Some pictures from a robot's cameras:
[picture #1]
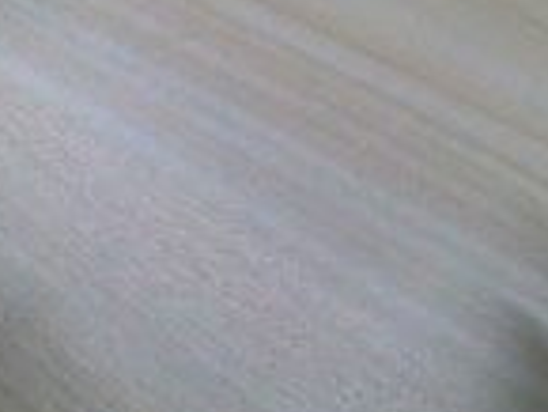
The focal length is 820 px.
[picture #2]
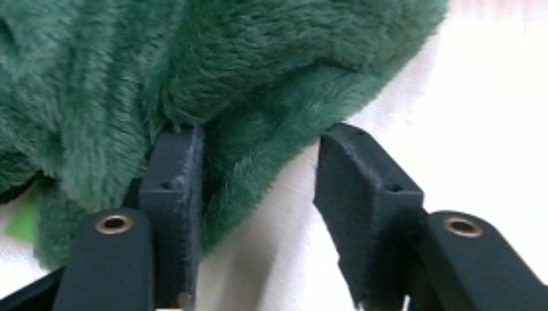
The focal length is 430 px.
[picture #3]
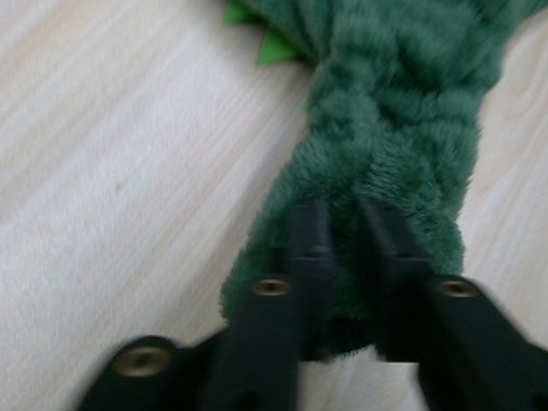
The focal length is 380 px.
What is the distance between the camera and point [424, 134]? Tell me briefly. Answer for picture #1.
Roughly 4.9 inches.
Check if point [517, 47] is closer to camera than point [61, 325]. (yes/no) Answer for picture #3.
no
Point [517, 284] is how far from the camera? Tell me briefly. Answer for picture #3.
Maybe 5.0 inches.
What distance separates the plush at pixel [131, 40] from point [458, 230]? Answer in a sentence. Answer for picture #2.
I'd say 2.8 inches.
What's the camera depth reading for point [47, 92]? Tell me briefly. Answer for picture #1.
Maybe 4.7 inches.
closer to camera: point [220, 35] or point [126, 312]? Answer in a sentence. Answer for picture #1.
Point [126, 312] is closer to the camera.
